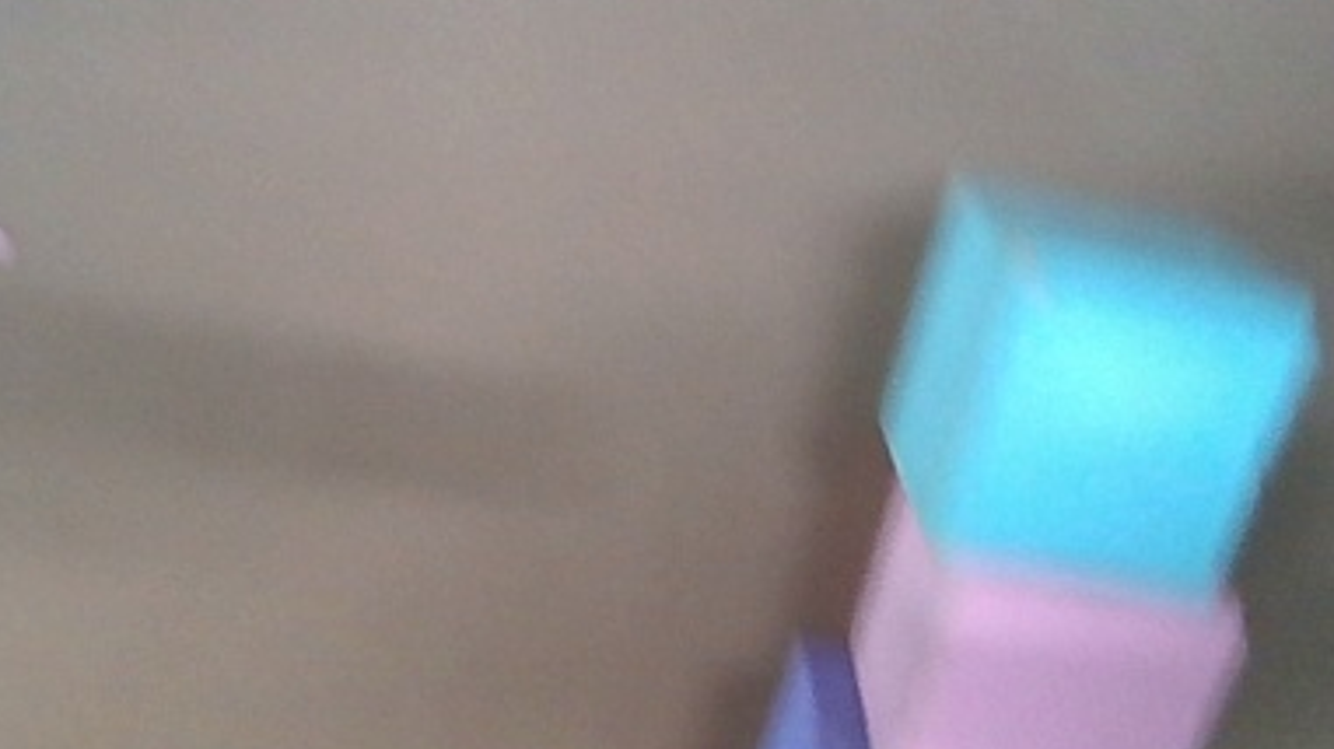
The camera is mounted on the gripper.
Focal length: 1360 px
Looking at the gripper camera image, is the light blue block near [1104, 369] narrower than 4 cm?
no

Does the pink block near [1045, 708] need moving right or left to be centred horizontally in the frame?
left

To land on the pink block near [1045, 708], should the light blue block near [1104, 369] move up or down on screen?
down

